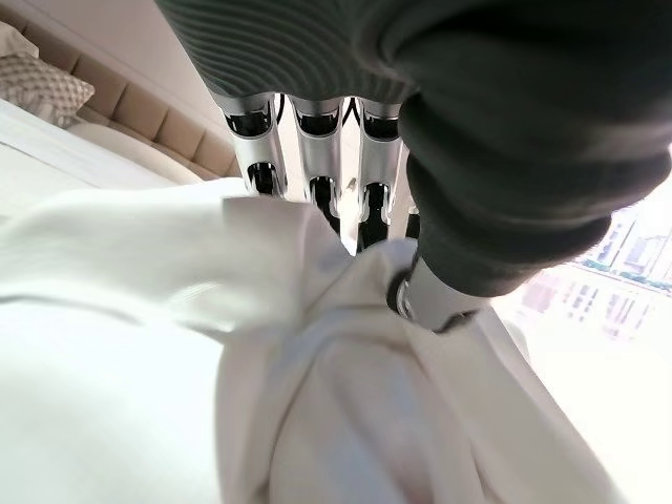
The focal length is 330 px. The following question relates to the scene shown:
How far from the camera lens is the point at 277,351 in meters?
0.11

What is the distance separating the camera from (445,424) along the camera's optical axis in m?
0.10

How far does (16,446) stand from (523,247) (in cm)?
14.8

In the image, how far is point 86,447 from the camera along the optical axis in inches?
4.08

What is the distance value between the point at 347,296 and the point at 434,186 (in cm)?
5.4

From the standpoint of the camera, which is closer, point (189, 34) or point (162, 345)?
point (189, 34)

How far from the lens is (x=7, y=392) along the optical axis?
0.361 ft

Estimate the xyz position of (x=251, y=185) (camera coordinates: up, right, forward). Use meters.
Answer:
(0.037, -0.039, 0.140)

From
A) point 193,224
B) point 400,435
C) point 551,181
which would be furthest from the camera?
point 193,224

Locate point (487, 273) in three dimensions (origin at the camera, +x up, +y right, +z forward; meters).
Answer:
(0.000, 0.032, 0.074)

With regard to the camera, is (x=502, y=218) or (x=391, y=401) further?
(x=391, y=401)

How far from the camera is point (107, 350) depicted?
0.13m

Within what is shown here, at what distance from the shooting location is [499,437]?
0.308 feet

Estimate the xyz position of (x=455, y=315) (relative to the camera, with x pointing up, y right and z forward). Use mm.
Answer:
(-13, 33, 98)

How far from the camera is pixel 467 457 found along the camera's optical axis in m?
0.09

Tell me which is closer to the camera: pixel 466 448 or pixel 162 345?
pixel 466 448

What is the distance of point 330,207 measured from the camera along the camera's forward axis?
158 mm

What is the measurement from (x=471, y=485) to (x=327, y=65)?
0.12 meters

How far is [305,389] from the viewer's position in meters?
0.10

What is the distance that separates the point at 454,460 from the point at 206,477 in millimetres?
75

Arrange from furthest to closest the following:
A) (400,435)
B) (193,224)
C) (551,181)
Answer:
(193,224) > (400,435) > (551,181)

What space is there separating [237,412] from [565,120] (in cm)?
10.9

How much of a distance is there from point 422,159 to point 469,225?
16 millimetres
